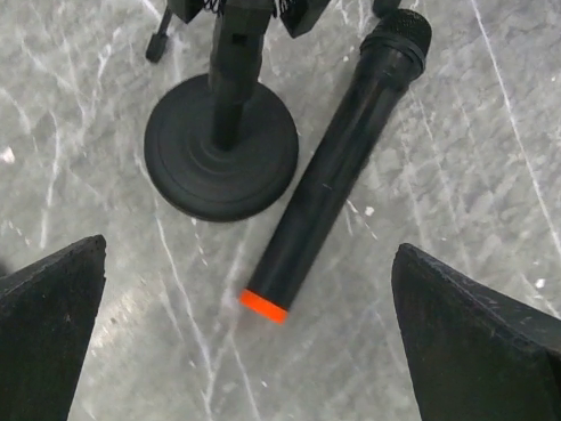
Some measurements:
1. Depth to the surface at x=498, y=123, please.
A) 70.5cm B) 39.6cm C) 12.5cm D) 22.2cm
B
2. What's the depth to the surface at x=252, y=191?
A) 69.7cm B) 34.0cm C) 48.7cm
B
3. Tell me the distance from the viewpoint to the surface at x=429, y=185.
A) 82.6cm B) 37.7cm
B
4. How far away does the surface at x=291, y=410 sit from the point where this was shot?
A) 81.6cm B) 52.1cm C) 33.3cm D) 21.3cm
C
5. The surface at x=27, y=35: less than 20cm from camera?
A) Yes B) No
B
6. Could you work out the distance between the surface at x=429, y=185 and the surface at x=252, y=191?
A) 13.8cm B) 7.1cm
A
